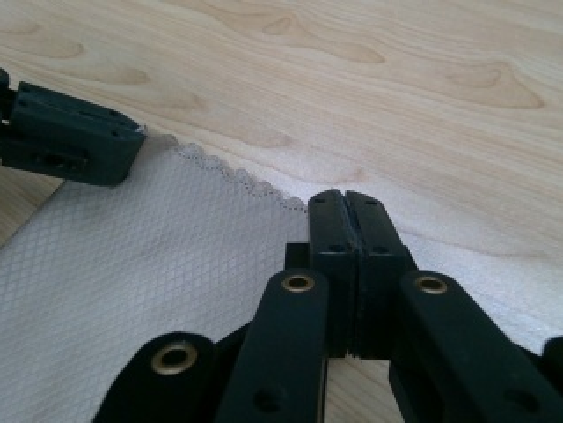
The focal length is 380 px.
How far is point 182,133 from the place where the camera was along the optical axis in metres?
0.168

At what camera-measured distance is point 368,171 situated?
14.1 cm

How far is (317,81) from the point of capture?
0.168 meters

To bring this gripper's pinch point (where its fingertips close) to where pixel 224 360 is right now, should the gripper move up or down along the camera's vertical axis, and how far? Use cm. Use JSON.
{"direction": "down", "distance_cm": 1.6}

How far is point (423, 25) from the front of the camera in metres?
0.173

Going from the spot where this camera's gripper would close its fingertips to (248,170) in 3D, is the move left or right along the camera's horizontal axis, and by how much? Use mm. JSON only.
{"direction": "left", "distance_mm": 30}

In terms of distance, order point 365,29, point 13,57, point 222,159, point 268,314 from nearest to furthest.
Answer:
point 268,314 → point 222,159 → point 365,29 → point 13,57

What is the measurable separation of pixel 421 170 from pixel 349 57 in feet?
0.224

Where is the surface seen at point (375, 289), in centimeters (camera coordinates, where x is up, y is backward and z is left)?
(-1.6, -7.5, -1.9)

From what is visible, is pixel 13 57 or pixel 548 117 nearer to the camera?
pixel 548 117

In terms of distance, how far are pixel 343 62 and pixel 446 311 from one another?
0.138m

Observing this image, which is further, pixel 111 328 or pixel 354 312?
pixel 111 328

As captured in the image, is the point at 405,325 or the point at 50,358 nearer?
the point at 405,325

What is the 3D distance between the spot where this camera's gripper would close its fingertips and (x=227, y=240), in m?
0.036

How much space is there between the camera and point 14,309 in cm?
13.5

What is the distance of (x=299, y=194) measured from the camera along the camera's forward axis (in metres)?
0.142

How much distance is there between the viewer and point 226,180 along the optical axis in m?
0.136

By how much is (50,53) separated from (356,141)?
17.5cm

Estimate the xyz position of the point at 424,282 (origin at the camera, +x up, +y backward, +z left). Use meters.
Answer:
(-0.013, -0.070, -0.027)

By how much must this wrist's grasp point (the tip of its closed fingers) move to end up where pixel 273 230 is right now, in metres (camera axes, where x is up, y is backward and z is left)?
(0.001, -0.007, 0.020)

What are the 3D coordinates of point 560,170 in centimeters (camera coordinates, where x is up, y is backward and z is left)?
(1.5, -12.7, -9.8)

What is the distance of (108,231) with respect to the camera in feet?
0.490

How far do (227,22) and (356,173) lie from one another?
0.116 metres

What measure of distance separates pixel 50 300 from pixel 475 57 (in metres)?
0.193

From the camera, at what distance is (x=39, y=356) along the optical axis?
0.130 meters

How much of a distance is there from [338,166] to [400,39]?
0.075 metres

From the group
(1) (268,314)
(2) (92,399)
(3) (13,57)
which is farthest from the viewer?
(3) (13,57)
